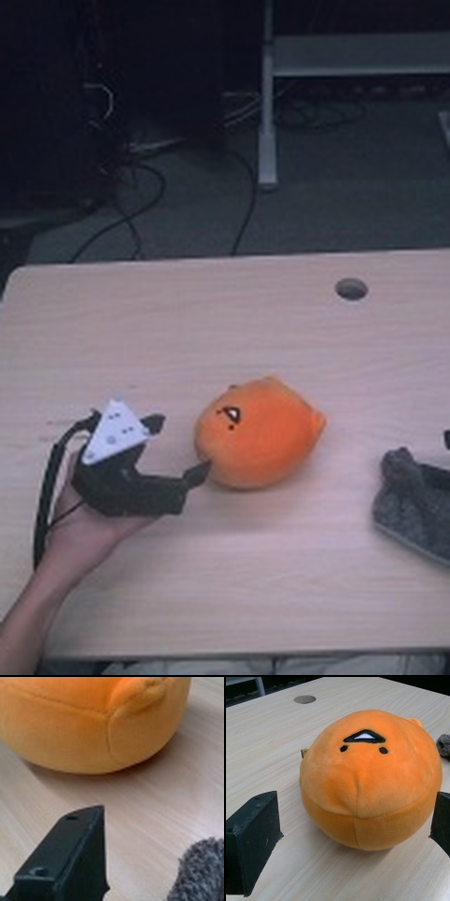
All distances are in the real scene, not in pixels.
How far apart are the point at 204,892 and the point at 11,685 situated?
0.163m

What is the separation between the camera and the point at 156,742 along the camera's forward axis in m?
0.251

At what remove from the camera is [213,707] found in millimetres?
324

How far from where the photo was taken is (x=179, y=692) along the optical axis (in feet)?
0.790

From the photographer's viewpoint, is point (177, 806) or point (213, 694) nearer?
point (177, 806)

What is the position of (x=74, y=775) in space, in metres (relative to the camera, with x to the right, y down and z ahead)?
(-0.025, -0.010, 0.294)

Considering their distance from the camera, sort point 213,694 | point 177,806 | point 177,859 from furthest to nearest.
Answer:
point 213,694
point 177,806
point 177,859

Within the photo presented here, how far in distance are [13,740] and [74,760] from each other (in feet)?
0.132

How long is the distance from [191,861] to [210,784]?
0.109m

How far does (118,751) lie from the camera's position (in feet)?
0.797

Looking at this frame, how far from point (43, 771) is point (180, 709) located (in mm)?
115

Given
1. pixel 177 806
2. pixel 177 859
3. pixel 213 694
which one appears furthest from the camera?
pixel 213 694

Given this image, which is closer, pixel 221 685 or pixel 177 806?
pixel 177 806

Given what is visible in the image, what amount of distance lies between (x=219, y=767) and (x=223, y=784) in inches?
0.69

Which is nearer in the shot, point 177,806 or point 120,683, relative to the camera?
point 120,683

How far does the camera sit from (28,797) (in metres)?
0.286

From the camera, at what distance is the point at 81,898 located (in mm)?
82

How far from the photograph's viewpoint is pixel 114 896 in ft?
0.675

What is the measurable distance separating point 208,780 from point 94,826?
0.580ft

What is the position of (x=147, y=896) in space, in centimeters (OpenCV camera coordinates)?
(1.9, 5.5, 20.1)

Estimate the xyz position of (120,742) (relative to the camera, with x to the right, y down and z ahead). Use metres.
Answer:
(0.006, -0.027, 0.238)

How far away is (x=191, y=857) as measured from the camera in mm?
158

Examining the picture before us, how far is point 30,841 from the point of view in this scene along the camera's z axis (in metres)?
0.252
